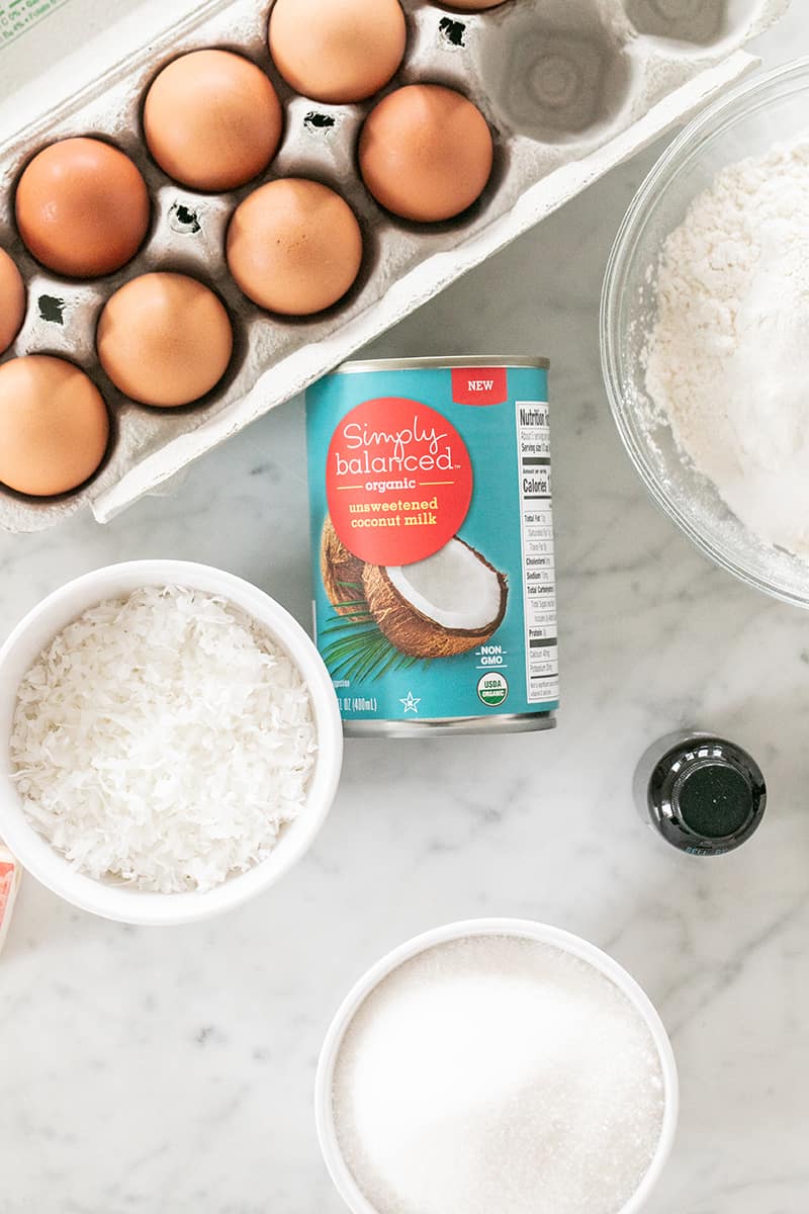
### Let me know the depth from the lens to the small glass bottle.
Approx. 51.7 centimeters

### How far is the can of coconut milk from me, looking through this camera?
Approx. 50.4 centimeters

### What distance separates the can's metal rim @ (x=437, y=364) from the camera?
Approx. 49.7 centimeters

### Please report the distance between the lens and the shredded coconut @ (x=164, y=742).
Approx. 50.8 centimeters

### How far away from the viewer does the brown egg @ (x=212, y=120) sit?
Approx. 48.0 centimeters

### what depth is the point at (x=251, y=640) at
Approx. 51.7 centimeters

